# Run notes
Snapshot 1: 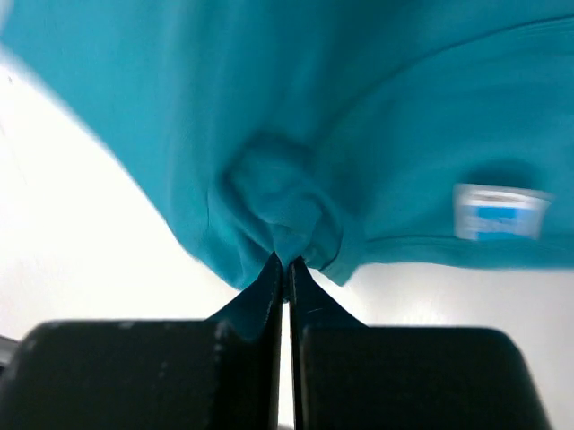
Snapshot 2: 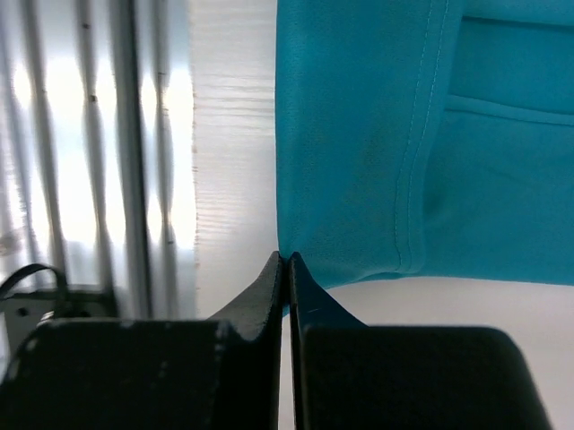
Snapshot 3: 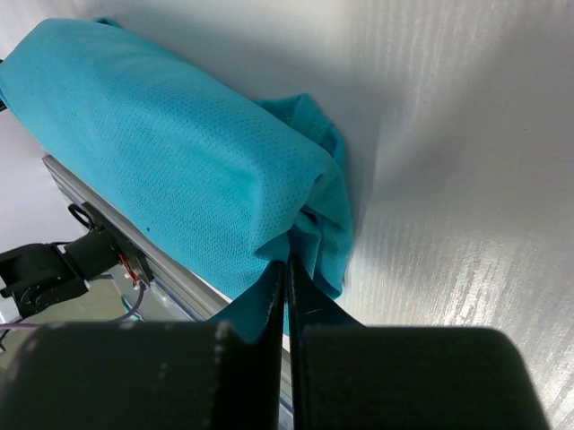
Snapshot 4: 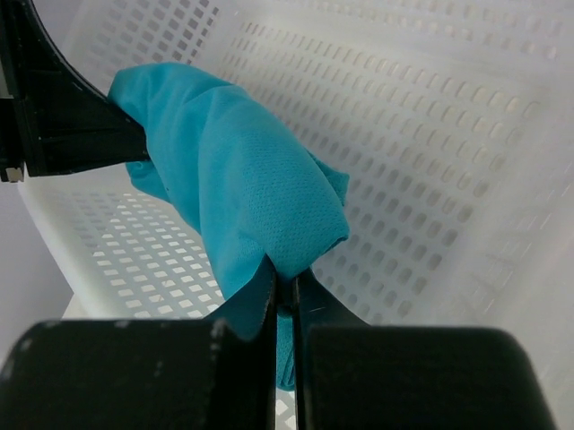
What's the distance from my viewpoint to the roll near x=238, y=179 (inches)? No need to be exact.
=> Relative to the camera, the roll near x=238, y=179 sits at a depth of 6 inches.
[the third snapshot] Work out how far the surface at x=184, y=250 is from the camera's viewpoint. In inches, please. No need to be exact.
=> As far as I can tell, the surface at x=184, y=250 is 7 inches from the camera.
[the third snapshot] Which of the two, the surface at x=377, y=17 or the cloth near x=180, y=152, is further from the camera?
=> Of the two, the surface at x=377, y=17 and the cloth near x=180, y=152, the farther is the cloth near x=180, y=152.
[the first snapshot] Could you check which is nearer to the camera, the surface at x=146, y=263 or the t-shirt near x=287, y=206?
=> Comparing how far the surface at x=146, y=263 and the t-shirt near x=287, y=206 are from the camera, the nearer is the t-shirt near x=287, y=206.
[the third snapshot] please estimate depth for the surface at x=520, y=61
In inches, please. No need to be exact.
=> The surface at x=520, y=61 appears at a camera distance of 3 inches.
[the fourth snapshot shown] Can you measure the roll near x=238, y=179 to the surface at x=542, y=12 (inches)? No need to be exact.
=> Straight-line distance, the roll near x=238, y=179 to the surface at x=542, y=12: 8 inches.
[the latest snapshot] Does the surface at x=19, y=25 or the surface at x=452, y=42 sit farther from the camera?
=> Of the surface at x=19, y=25 and the surface at x=452, y=42, the more distant from the viewpoint is the surface at x=452, y=42.
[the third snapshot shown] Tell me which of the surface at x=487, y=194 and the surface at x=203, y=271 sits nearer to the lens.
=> The nearer to the camera, of the surface at x=487, y=194 and the surface at x=203, y=271, is the surface at x=487, y=194.
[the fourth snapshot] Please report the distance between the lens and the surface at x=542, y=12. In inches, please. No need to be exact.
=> The distance from the camera to the surface at x=542, y=12 is 8 inches.
